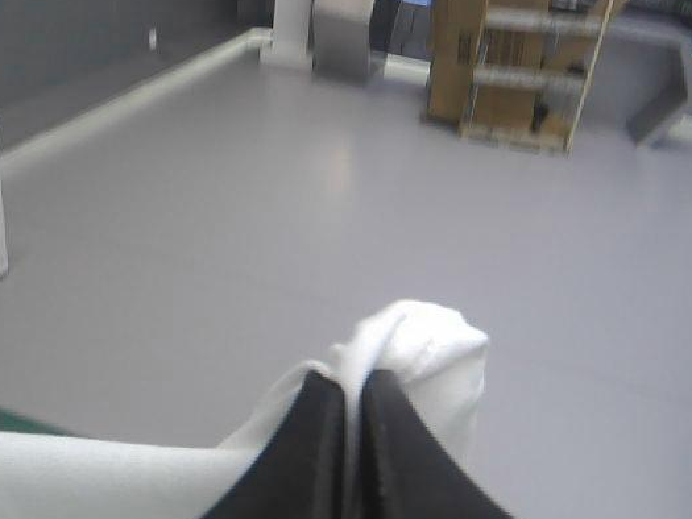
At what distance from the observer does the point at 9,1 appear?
2.995m

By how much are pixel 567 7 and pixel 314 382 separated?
13.301 ft

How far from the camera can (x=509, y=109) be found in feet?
12.727

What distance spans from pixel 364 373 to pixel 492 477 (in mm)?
1571

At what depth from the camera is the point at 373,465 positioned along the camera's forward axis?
8.8 cm

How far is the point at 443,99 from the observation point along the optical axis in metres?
3.928

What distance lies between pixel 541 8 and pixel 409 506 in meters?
3.974

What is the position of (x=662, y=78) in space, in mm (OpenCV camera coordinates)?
(2102, -1207, 4361)

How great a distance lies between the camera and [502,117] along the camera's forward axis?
153.80 inches

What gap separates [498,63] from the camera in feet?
12.462

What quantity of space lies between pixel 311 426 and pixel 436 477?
2.1 cm

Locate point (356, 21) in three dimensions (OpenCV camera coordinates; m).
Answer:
(0.069, -1.564, 4.257)

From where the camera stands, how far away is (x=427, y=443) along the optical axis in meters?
0.092

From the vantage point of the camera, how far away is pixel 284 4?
4565 millimetres

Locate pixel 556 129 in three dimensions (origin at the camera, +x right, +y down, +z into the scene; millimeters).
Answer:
(1261, -778, 3907)

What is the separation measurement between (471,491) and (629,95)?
16.060ft

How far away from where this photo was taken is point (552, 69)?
3816 mm
